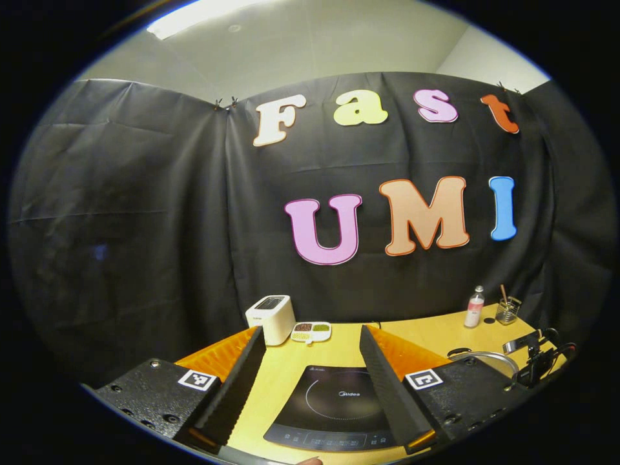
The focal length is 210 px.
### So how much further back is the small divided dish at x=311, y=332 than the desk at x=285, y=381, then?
27.4 cm

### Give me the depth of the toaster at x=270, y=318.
62.1 cm

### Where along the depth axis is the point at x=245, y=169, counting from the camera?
89.0 cm

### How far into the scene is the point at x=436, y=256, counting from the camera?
70.7 cm

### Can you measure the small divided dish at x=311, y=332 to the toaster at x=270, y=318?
19.9 cm

